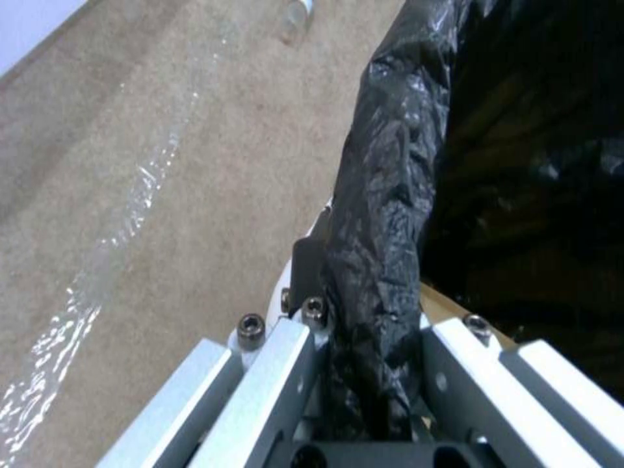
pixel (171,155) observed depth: 57.5cm
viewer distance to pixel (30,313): 41.5cm
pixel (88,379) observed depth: 40.6cm
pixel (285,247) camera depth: 57.0cm
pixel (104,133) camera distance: 55.2cm
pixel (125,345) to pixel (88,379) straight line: 5.0cm
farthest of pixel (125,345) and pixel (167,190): Pixel (167,190)
